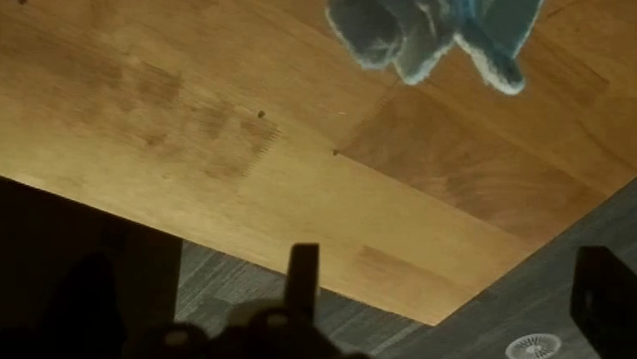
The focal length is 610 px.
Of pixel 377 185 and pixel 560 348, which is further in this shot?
pixel 560 348

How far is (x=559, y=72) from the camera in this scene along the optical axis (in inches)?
16.33

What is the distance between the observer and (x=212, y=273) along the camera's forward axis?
1951 mm

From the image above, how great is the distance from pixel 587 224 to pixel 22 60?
6.344ft

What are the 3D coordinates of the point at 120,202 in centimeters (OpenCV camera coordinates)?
(-15.5, 1.9, 48.5)

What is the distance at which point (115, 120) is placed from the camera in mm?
429

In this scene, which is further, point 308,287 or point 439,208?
point 439,208

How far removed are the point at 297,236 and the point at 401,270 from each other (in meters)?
0.110

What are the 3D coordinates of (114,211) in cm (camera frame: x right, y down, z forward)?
(-16.3, 2.6, 49.3)

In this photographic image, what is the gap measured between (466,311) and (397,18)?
2.297m

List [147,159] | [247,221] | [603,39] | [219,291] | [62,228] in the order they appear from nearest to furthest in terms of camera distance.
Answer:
[603,39] < [147,159] < [247,221] < [62,228] < [219,291]

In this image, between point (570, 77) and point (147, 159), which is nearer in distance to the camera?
point (570, 77)

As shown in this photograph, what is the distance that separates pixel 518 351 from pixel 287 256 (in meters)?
2.275

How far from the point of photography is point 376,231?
52.6 centimetres

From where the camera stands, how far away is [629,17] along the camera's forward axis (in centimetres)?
38.6

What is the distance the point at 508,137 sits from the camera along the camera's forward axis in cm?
45.5

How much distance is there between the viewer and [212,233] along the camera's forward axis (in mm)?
517

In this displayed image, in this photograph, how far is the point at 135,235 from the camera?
0.921 metres

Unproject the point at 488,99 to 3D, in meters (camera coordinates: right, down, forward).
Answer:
(0.120, -0.056, 0.429)

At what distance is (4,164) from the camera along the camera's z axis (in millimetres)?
452

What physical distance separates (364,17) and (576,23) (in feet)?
0.938

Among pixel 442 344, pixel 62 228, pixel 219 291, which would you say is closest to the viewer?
pixel 62 228

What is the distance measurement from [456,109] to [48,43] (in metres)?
0.273
